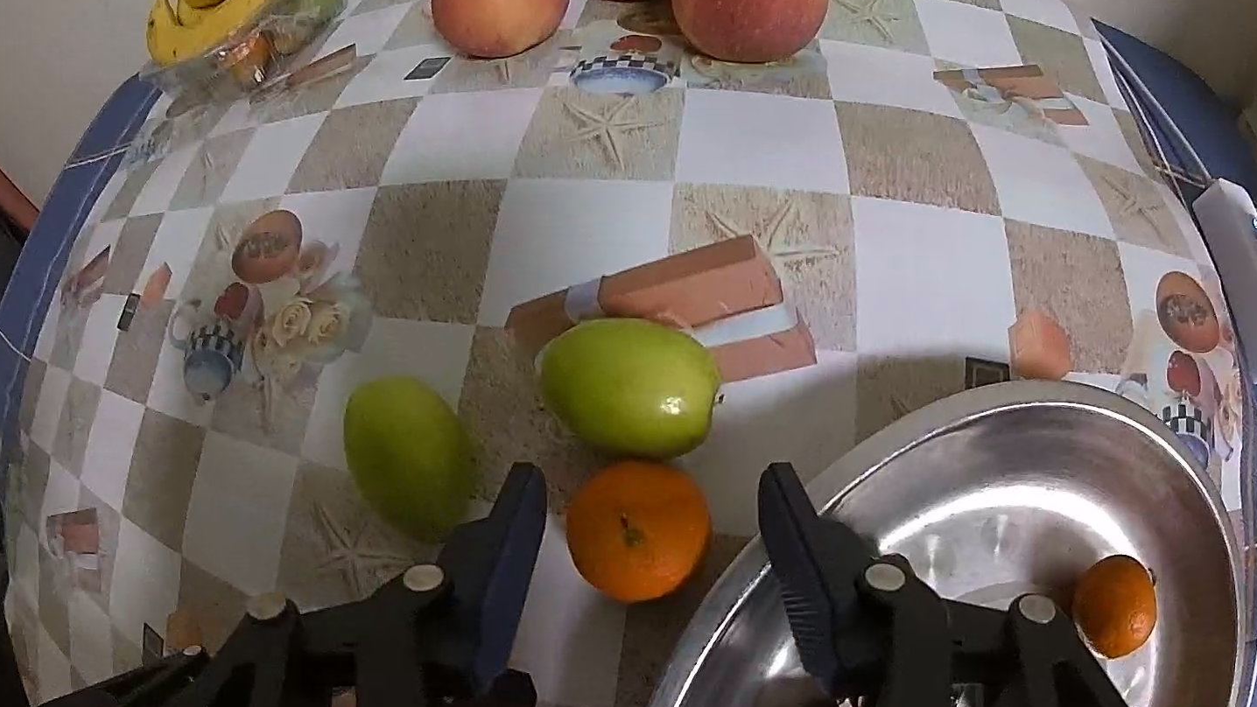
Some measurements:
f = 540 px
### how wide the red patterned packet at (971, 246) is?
I can't find the red patterned packet in this picture.

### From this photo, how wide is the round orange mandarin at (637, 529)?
Approximately 3.9 cm

